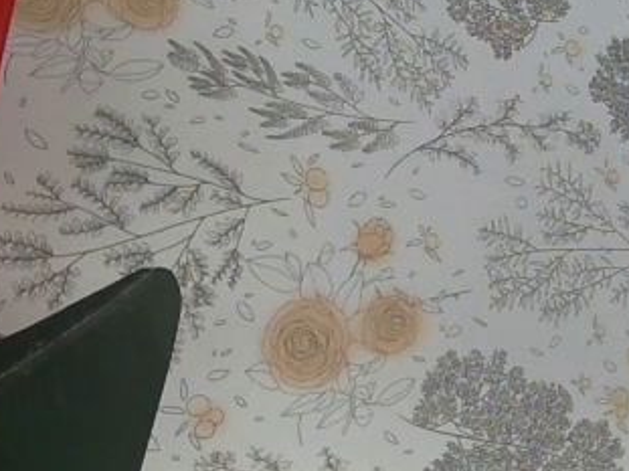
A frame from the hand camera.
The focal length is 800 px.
From the camera, how far is point column 253, row 219?
A. 13.6 in
B. 6.7 in
A
Camera distance of point column 110, row 447?
A. 4.9 in
B. 3.0 in
A
Please report the distance between the lens and point column 154, row 25.
A. 13.1 in
B. 6.3 in
C. 27.3 in
A
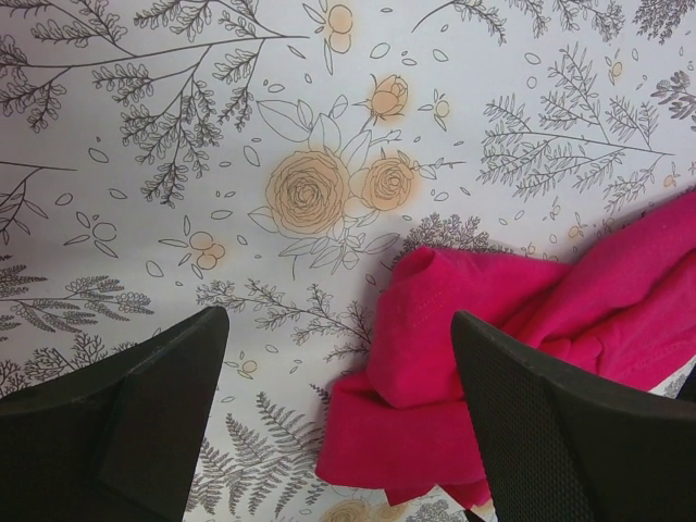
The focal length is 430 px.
From the camera, how far is point column 337, row 195?
A. 20.6 in
B. 7.8 in
C. 33.4 in
D. 12.7 in
B
Camera distance of point column 662, row 342?
A. 8.5 in
B. 12.8 in
C. 5.7 in
D. 3.8 in
B
Please report the distance between the lens and point column 357, row 22.
A. 6.8 in
B. 10.2 in
A
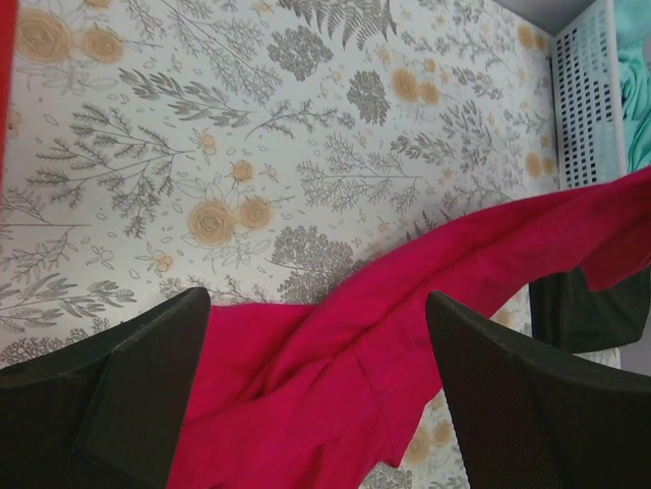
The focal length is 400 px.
From the camera, how far is point column 284, row 66?
A. 10.9 in
B. 30.1 in
C. 15.3 in
D. 21.5 in
C
Camera distance of point column 118, row 82?
A. 12.3 in
B. 19.5 in
C. 7.7 in
A
Please report the distance between the lens and point column 255, row 100.
A. 14.6 in
B. 29.6 in
A
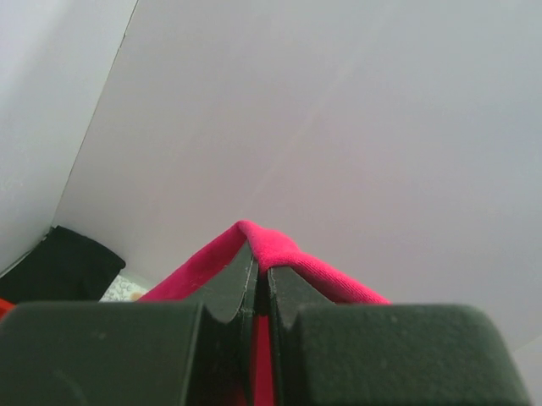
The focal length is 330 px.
From the camera, how far is point column 439, row 293?
A. 9.5 in
B. 5.1 in
C. 32.7 in
D. 17.6 in
C
Camera distance of point column 399, row 150?
A. 27.0 in
B. 51.8 in
A
Please report the distance between the lens and point column 140, row 36.
A. 8.5 in
B. 24.8 in
C. 14.5 in
B
